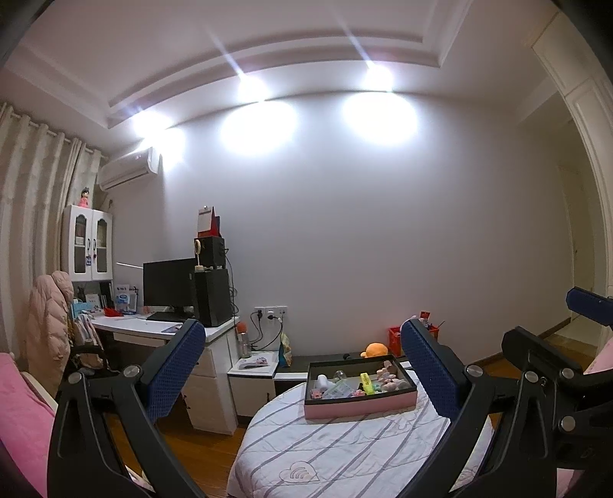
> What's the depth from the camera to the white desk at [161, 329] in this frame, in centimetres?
Roughly 128.1 centimetres
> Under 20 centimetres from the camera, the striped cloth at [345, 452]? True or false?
False
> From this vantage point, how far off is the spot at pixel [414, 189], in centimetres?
Roughly 164.6 centimetres
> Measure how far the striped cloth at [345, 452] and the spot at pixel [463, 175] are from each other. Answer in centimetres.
Roughly 212.1 centimetres
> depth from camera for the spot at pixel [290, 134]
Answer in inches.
Roughly 69.5 inches
